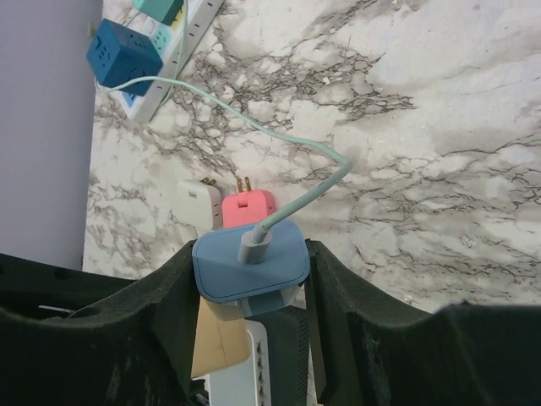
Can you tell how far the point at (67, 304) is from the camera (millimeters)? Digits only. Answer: 198
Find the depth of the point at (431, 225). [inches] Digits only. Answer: 10.7
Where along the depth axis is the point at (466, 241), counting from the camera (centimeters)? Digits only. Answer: 25.7
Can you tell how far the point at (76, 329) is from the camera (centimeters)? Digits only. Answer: 4.8
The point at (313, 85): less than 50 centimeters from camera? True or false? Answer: True
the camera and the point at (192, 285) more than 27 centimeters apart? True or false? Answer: False
